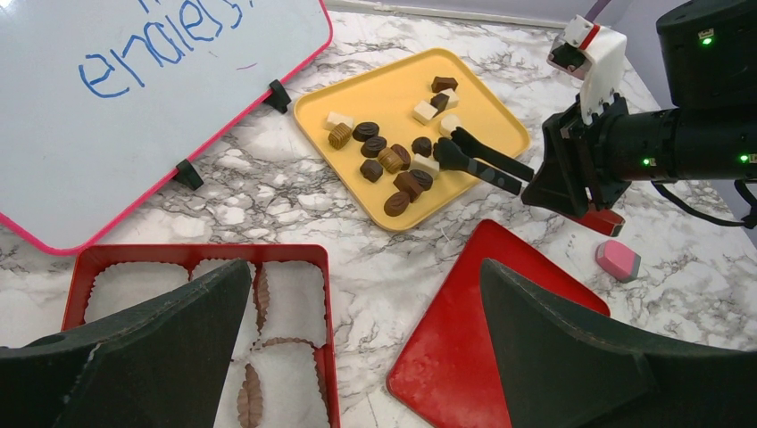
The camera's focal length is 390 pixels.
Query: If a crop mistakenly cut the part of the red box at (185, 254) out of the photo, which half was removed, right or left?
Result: left
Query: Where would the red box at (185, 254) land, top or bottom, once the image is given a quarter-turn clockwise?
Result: top
